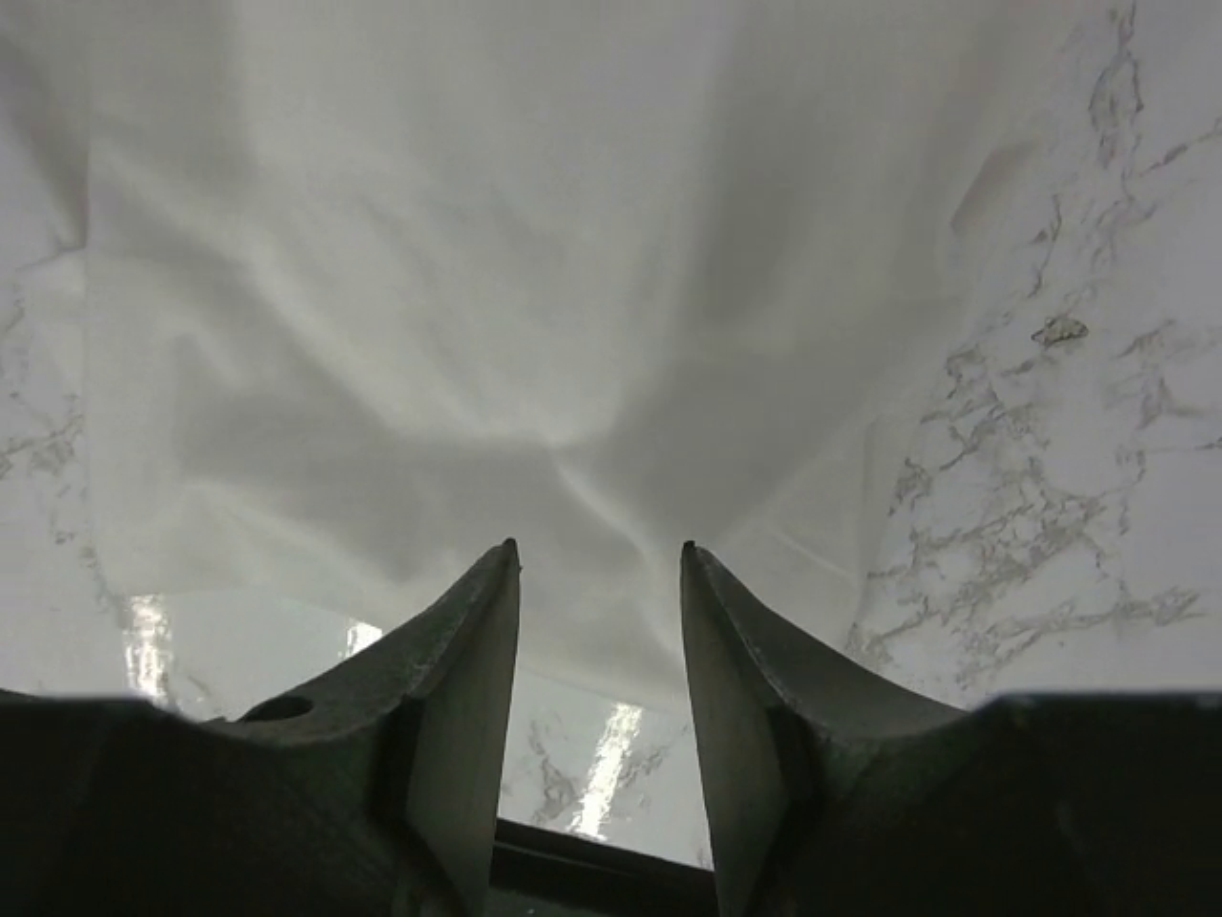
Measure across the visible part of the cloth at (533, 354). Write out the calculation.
Physical size ≈ 22.3 cm
Endpoints: (88, 354), (944, 354)
Size in pixels = 944 - 88 = 856 px
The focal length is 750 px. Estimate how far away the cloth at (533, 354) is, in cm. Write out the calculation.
Depth = focal length * physical size / size in pixels = 750 * 22.3 / 856 = 19.5 cm
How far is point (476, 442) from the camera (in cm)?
20.6
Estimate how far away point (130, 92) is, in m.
0.177
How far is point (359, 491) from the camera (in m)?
0.204
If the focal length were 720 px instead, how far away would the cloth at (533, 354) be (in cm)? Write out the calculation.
Depth = focal length * physical size / size in pixels = 720 * 22.3 / 856 = 18.8 cm
